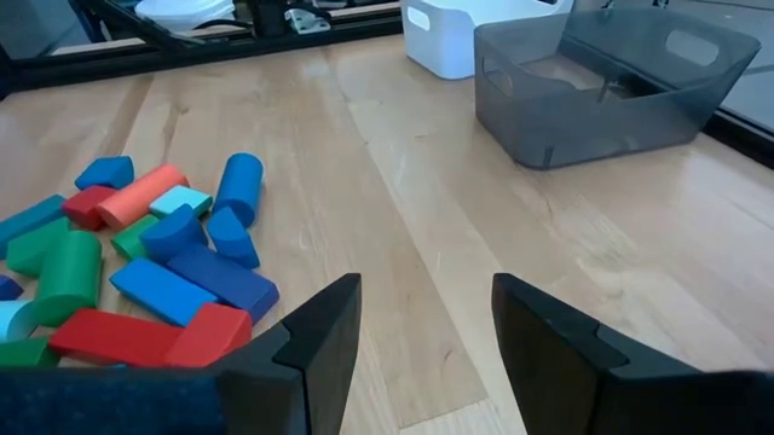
Turned upside down by a half turn, would the image show the green block at (28, 247) in its left half? Answer in JSON.
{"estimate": "no"}

Should the camera swing right or left to bring the light blue block at (182, 195) toward the centre of the view? Answer in JSON.
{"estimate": "left"}

If a scanner read the photo column by column starting from the left, which would it reach first: the light blue block at (182, 195) or the green block at (28, 247)? Answer in JSON.
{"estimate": "the green block"}

